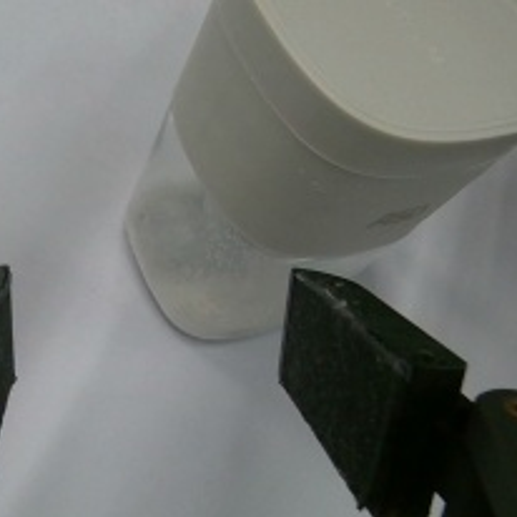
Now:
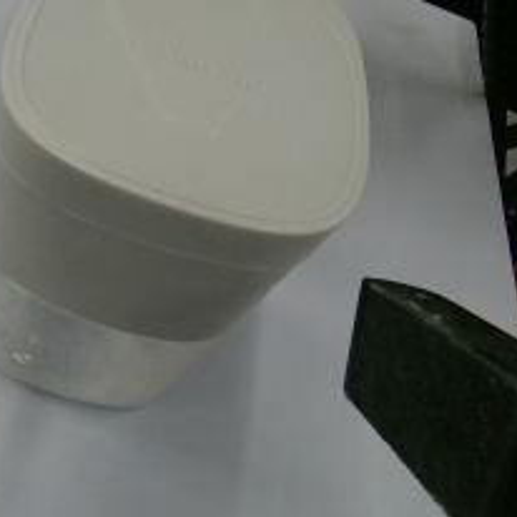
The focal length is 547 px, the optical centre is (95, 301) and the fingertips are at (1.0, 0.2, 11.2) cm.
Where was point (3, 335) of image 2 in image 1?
[154, 223]
